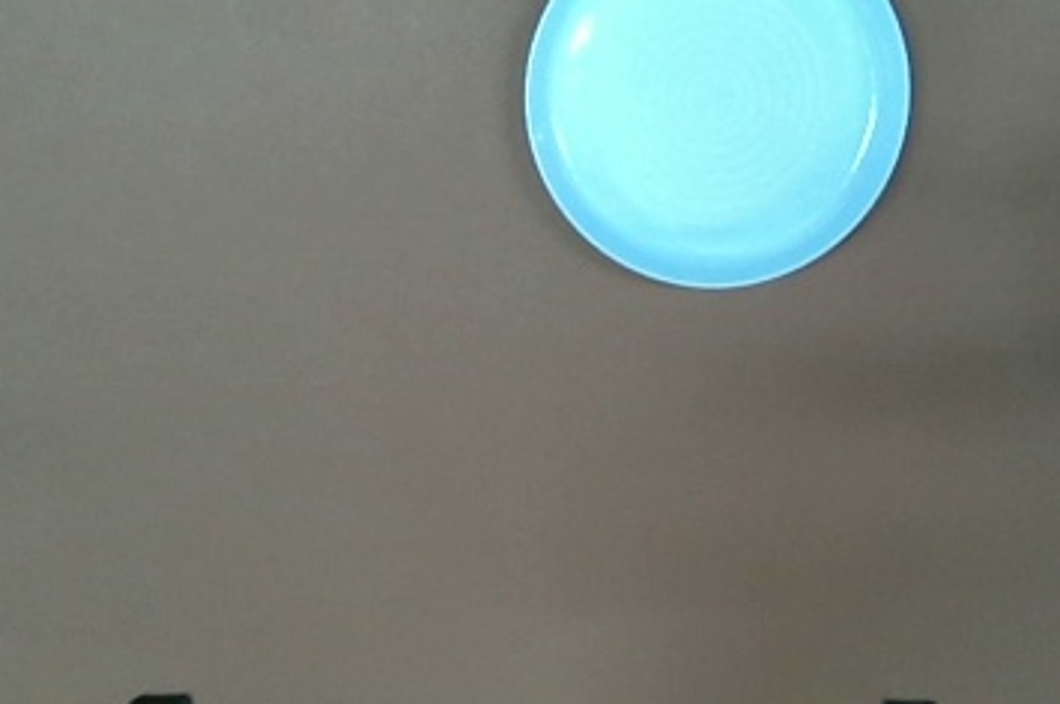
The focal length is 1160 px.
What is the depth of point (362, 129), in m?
0.59
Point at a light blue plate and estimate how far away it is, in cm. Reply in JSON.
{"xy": [715, 64], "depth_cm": 57.0}
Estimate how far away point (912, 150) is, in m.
0.58
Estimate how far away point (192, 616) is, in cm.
65.6
